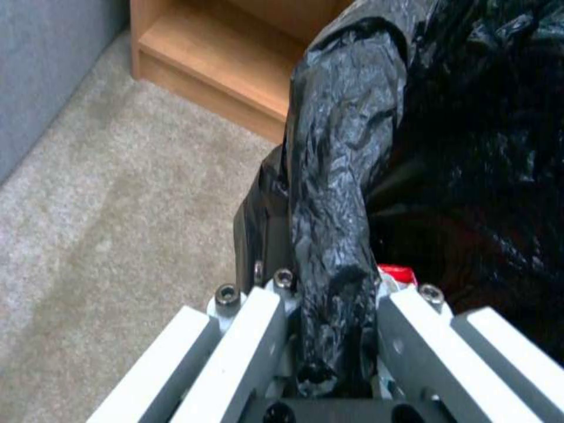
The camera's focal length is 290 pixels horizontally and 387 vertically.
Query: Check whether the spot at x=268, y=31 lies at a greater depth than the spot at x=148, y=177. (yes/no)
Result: yes
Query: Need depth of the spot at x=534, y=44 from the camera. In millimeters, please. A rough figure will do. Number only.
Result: 150
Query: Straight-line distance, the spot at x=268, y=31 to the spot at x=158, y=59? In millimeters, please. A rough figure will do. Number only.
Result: 301
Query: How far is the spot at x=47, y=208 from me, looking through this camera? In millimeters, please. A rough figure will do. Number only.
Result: 409
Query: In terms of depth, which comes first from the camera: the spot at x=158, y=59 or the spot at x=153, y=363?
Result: spot at x=153, y=363
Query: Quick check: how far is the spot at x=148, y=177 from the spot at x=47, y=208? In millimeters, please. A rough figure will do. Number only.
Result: 142
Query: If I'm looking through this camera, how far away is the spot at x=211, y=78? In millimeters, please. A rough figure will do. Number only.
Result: 581
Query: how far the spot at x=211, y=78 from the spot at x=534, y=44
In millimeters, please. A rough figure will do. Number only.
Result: 529
